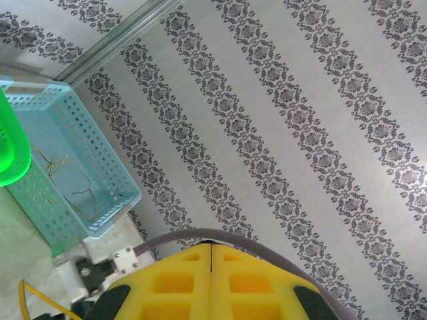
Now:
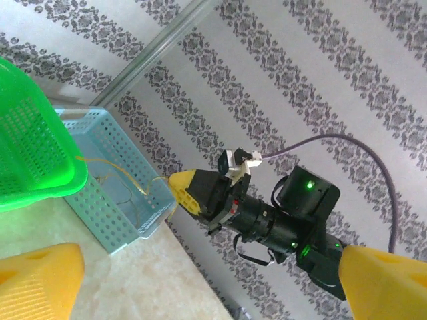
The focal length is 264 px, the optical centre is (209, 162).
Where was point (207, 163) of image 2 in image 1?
[180, 156]
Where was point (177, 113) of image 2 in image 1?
[152, 99]
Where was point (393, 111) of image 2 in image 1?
[377, 123]
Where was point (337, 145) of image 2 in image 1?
[316, 152]
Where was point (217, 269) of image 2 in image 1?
hidden
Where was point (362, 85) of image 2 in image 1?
[350, 92]
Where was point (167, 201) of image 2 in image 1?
[131, 194]
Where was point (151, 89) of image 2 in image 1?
[127, 68]
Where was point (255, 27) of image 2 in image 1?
[245, 14]
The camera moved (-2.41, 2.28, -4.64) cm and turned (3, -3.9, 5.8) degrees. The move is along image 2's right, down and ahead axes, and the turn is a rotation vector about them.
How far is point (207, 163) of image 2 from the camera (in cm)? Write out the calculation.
In image 1: (180, 156)
Lens distortion: small
Corrected for the turn = (180, 156) rotated by (-3, 3.9, -5.8) degrees = (198, 172)
Disparity in x = 198 - 207 = -9 px, too small to triangulate
Depth by eye ≈ 74.0 cm
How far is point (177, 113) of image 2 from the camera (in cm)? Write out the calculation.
In image 1: (152, 99)
Lens distortion: small
Corrected for the turn = (152, 99) rotated by (-3, 3.9, -5.8) degrees = (166, 119)
Disparity in x = 166 - 177 = -11 px
Pixels from centre = 166 - 209 = -43 px
Depth = (focal length * move right - pixels from centre * move ahead) / disparity = (264 * (-2.41) - (-43) * (-4.64)) / (-11) = (-636.24 - 199.52) / (-11) = -835.76 / (-11) = 76.0 cm
